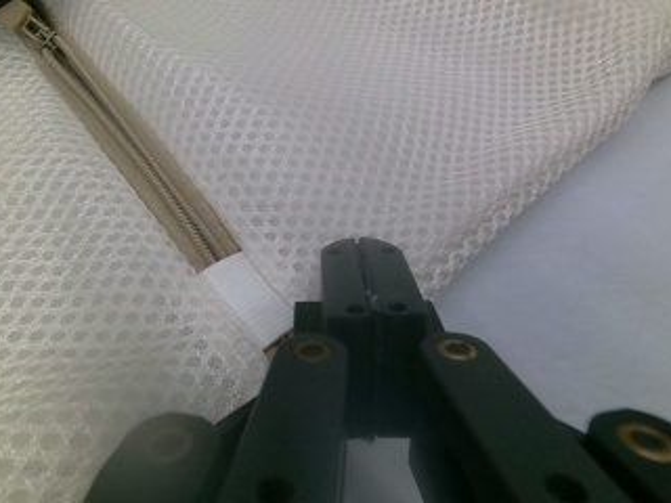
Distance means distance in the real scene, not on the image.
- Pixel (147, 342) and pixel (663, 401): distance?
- 12.2 centimetres
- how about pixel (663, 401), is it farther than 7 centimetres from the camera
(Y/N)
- Y
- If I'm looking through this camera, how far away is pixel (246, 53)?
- 15.7 centimetres
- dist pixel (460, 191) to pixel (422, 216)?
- 1.5 centimetres
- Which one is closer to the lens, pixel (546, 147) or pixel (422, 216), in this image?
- pixel (422, 216)
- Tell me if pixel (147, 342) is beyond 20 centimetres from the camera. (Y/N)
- N
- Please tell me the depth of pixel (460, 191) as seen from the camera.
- 11.6 centimetres
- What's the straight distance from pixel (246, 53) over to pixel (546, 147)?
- 10.2 centimetres
